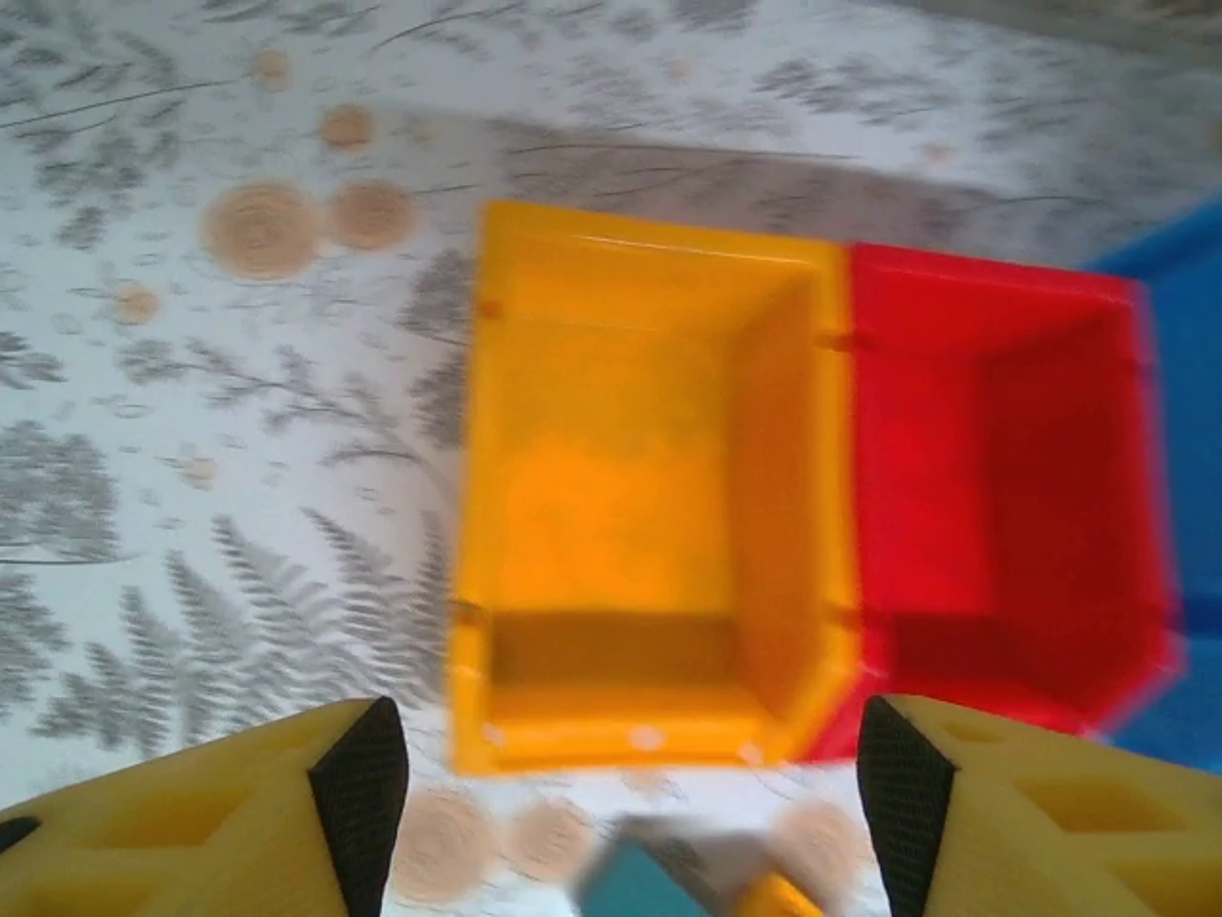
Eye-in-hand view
Input: With pixel columns counted from the left edge, is the blue bin at (1177, 258)'s column minus the centre column positive or negative?
Output: Positive
Input: If the photo were rotated 180 degrees, which side would the blue bin at (1177, 258) end up on, left or right?
Output: Left
